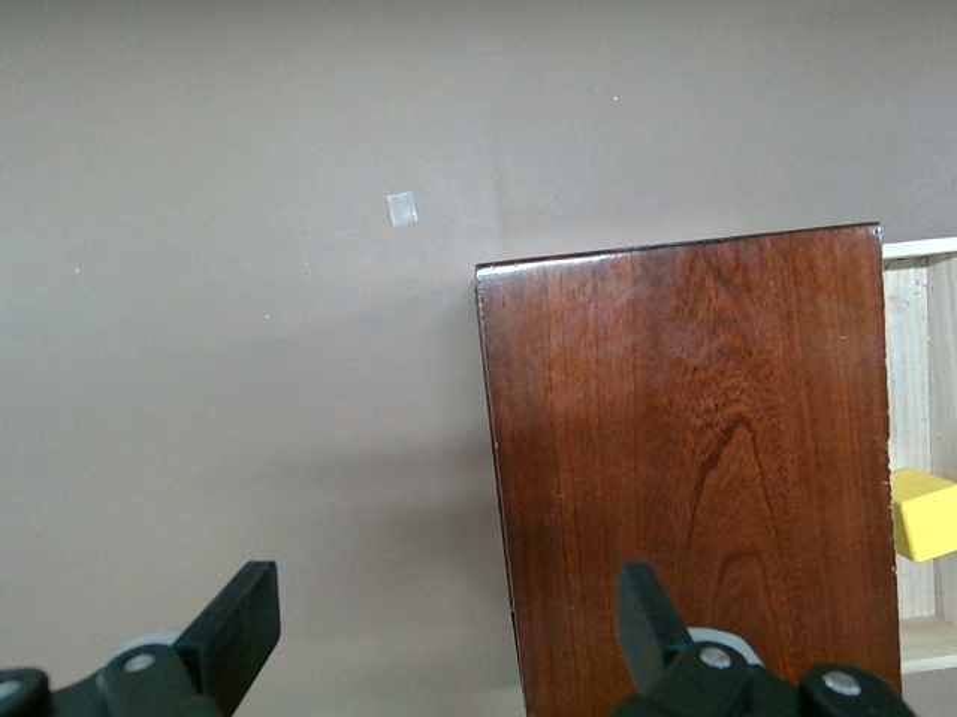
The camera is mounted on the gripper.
Which way, and how far, should the hand shift sideways to be centered on the yellow cube? I need it in cm. No need to be exact. Positive means right. Answer: +34
Give me the depth of the yellow cube. I need it in cm. No need to be exact. Answer: 43
